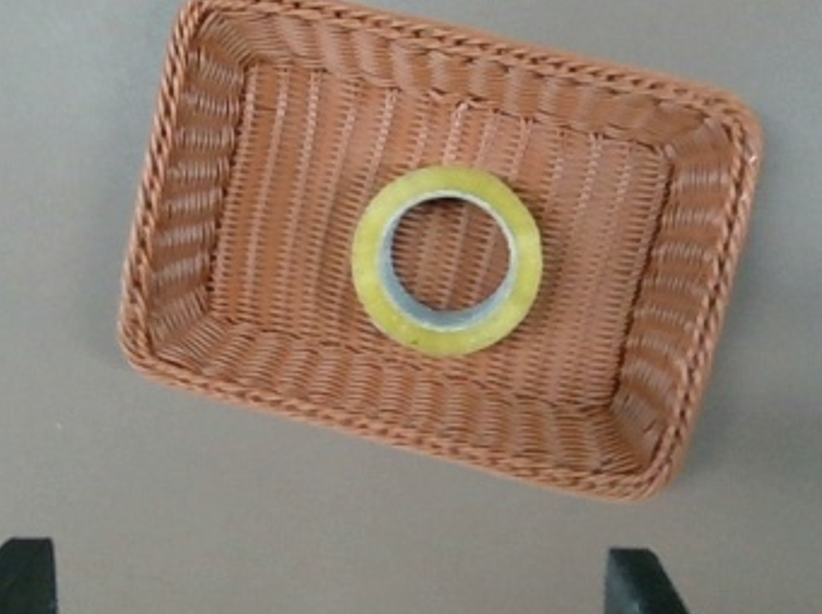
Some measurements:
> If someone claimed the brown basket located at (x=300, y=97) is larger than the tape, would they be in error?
no
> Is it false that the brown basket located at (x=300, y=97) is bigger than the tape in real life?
no
